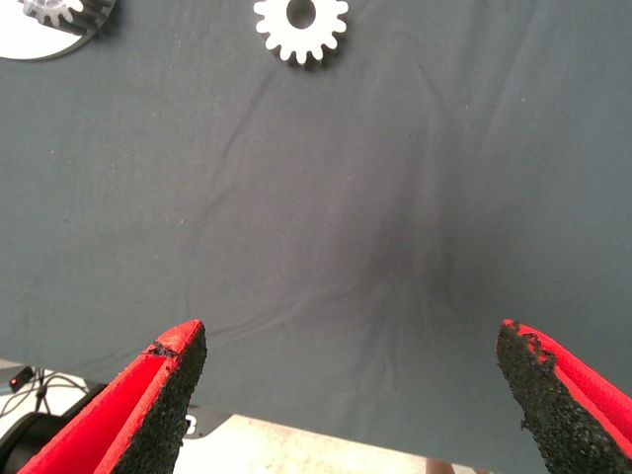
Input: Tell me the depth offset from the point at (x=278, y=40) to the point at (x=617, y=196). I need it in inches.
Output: approximately 2.0 in
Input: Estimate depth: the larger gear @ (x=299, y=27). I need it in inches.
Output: approximately 8.4 in
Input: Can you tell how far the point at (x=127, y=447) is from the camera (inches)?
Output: approximately 2.5 in
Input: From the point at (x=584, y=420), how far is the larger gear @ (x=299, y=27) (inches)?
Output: approximately 8.6 in
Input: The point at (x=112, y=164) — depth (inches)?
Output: approximately 10.0 in
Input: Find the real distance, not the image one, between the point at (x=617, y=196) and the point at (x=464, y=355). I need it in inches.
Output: approximately 6.2 in
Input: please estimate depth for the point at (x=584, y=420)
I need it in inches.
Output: approximately 2.7 in
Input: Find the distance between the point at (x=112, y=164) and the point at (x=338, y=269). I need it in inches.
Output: approximately 6.7 in
